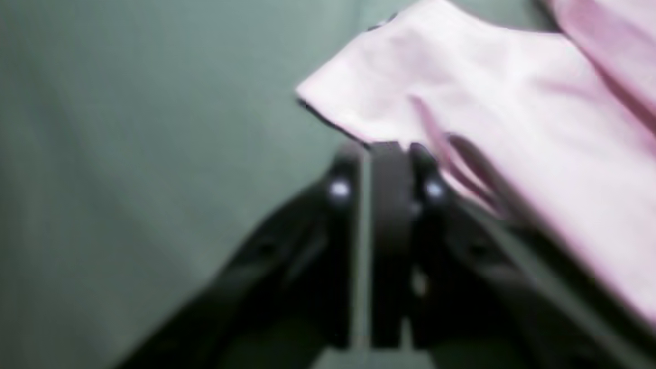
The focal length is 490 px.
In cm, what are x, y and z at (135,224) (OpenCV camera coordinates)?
(-9.8, 2.1, 26.3)

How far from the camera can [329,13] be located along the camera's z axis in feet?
1.01

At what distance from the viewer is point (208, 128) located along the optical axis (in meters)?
0.28

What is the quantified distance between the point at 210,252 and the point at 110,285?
0.05m

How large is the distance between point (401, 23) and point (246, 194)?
14.2 centimetres

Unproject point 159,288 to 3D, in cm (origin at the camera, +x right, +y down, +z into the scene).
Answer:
(-8.2, 5.1, 24.8)

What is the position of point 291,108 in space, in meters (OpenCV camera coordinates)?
(-0.020, -0.043, 0.285)

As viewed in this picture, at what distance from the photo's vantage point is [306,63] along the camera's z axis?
29.6cm

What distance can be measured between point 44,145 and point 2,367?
0.12 metres

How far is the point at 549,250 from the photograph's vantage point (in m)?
0.24

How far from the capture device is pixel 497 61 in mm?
283

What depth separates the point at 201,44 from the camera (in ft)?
1.00

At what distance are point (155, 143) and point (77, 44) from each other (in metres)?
0.09

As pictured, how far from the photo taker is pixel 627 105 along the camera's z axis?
26.3cm

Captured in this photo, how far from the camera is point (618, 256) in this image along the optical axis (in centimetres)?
22.5

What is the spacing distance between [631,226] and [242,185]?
202mm

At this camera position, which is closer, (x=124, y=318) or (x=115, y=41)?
(x=124, y=318)

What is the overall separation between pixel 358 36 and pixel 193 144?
0.384 ft

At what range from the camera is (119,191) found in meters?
0.27

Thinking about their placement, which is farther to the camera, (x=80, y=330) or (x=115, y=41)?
(x=115, y=41)
